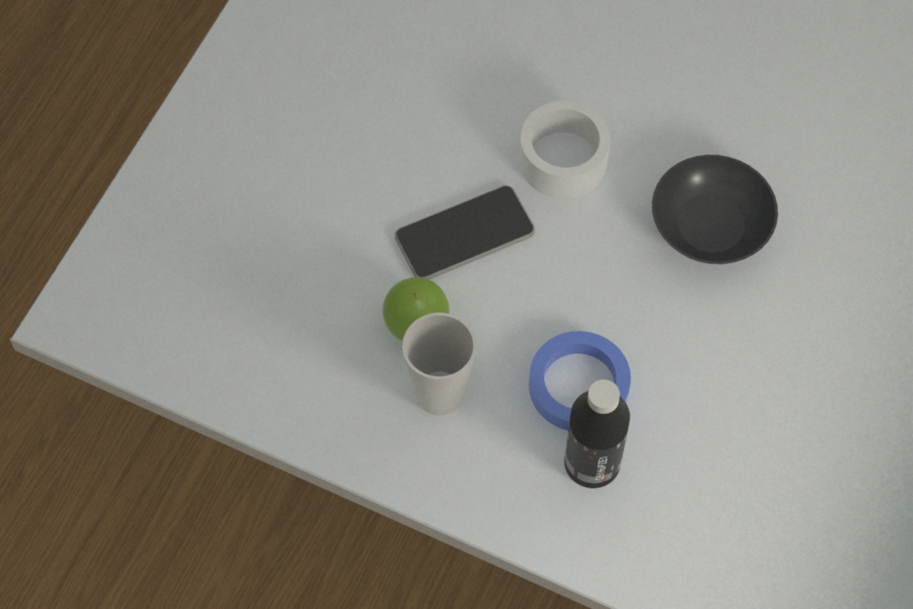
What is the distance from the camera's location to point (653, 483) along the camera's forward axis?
6.443ft

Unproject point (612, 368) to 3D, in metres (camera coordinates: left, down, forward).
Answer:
(-0.165, 0.067, 2.008)

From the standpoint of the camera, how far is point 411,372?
6.273ft

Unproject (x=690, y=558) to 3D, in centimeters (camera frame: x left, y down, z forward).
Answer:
(-23.7, 25.8, 192.6)

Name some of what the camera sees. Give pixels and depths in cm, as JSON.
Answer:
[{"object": "bowl", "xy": [715, 209], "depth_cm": 210.8}]

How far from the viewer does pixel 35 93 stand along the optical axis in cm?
298.3

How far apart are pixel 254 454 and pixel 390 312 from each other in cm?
20.7

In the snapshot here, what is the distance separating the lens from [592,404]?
1820 millimetres

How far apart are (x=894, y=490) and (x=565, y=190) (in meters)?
0.481

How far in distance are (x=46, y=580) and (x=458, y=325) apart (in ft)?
3.165

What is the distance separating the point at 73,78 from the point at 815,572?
5.173 ft

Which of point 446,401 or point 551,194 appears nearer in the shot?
point 446,401

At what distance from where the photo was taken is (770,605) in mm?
1904

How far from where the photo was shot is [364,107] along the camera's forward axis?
7.128ft

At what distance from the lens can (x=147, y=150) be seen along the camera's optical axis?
214.5 cm

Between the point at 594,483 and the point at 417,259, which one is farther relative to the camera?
the point at 417,259

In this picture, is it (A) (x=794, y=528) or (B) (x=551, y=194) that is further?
(B) (x=551, y=194)

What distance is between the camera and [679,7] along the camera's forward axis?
223.7 centimetres
